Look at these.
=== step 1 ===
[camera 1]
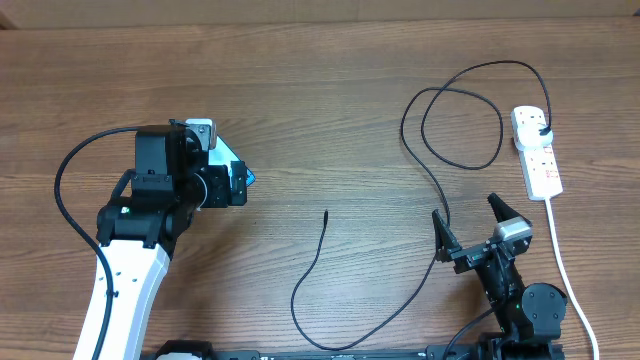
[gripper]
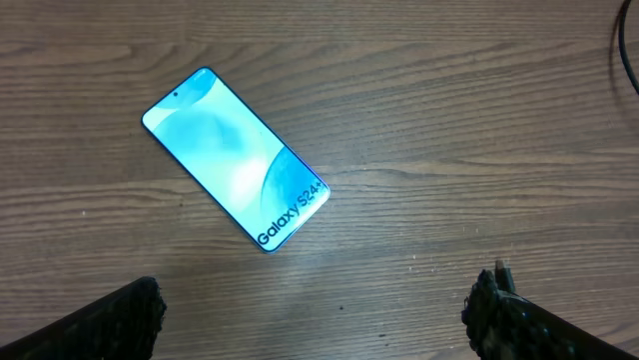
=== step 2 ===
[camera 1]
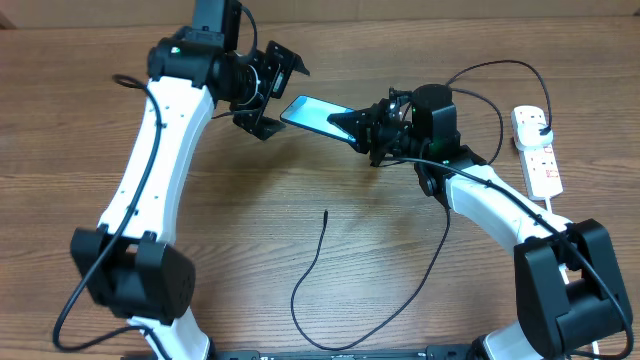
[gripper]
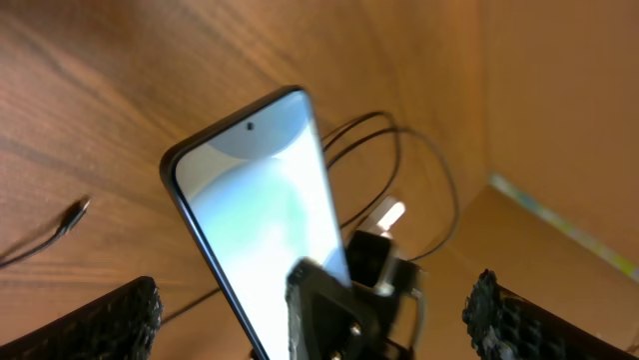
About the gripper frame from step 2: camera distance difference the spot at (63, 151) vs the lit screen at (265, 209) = 10.2cm.
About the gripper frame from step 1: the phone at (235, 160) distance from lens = 26.7cm.
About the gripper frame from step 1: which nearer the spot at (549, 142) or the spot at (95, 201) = The spot at (95, 201).
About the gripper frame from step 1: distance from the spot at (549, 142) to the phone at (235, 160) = 30.1cm.
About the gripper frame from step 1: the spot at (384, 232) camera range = 28.1cm.
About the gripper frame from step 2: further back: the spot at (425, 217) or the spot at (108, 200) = The spot at (425, 217).
